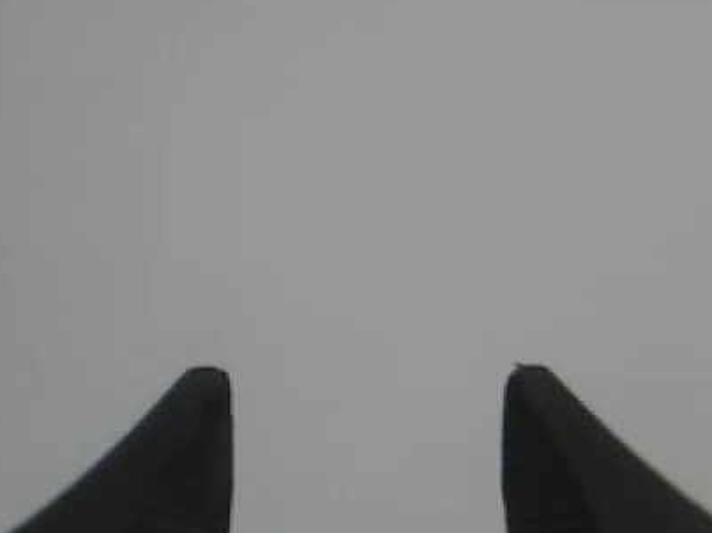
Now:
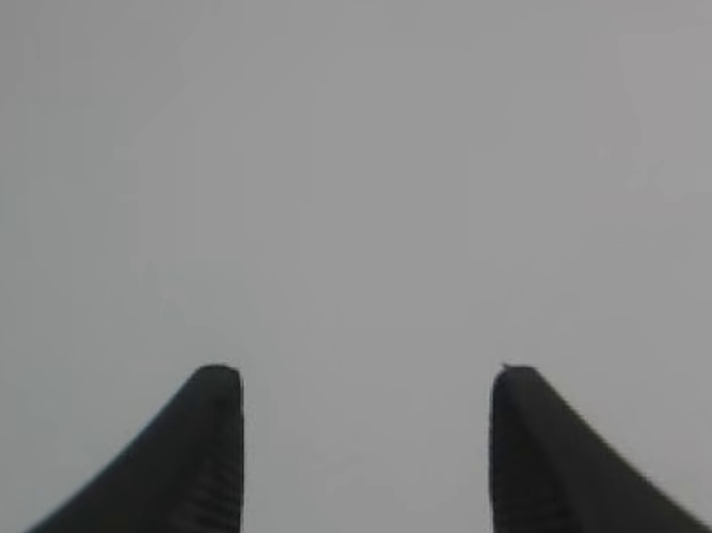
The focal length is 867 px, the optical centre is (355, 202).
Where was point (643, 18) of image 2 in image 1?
out of view
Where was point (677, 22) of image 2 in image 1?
out of view
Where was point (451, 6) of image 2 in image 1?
out of view
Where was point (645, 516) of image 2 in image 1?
on the gripper
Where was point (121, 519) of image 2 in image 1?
on the gripper
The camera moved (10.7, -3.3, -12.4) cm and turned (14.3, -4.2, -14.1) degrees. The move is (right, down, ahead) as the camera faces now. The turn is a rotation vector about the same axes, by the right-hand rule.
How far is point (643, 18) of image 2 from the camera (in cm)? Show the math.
Same point in image 1: out of view, so can't triangulate
Depth by eye: about 70.8 cm
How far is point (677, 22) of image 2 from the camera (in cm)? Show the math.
Same point in image 1: out of view, so can't triangulate
Depth by eye: about 72.8 cm
